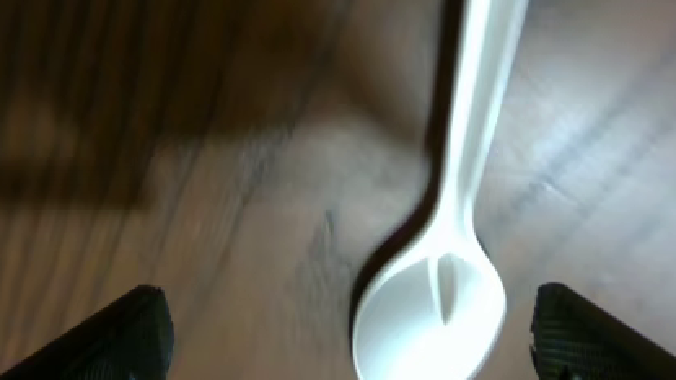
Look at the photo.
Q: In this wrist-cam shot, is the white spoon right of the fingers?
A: yes
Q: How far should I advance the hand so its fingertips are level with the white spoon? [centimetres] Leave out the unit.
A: 3
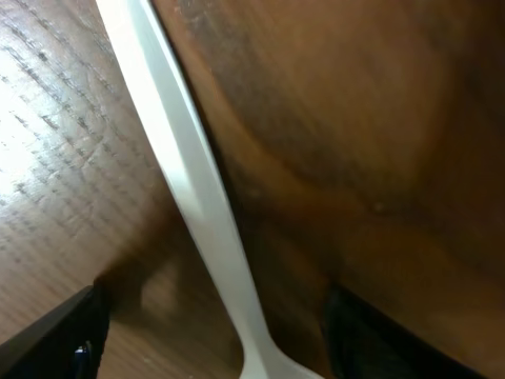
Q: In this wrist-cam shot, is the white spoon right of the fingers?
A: no
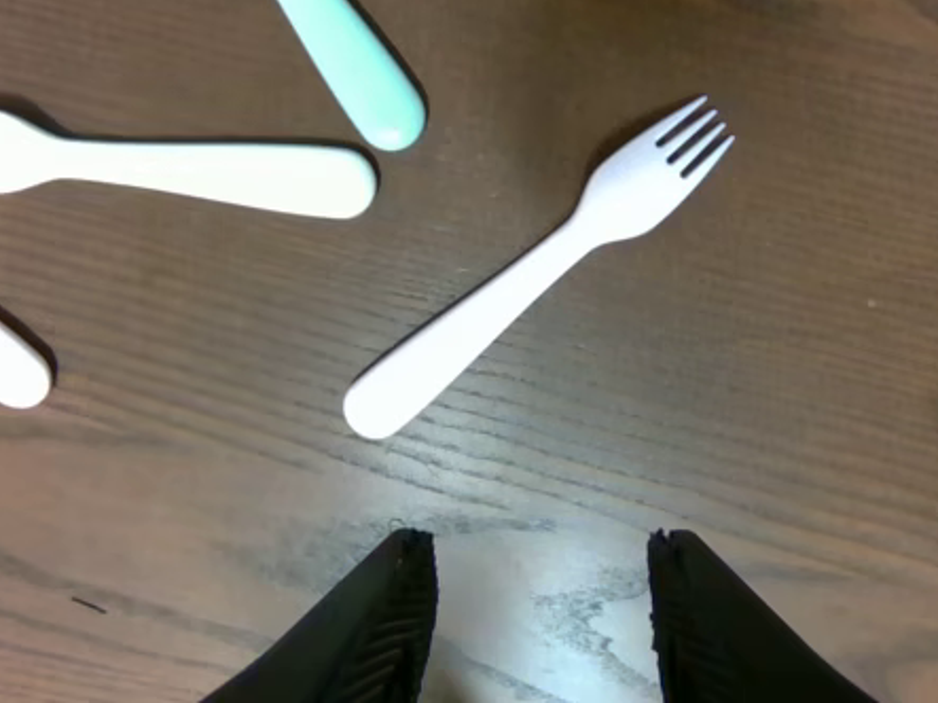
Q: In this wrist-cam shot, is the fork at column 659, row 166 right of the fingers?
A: yes
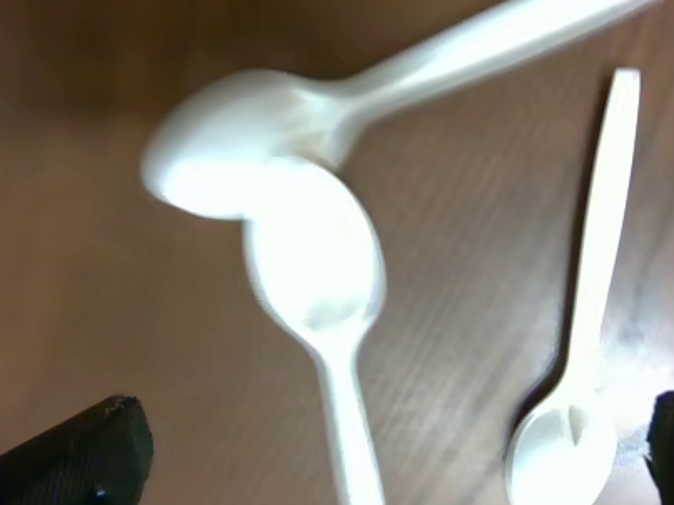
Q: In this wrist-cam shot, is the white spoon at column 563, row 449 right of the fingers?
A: yes
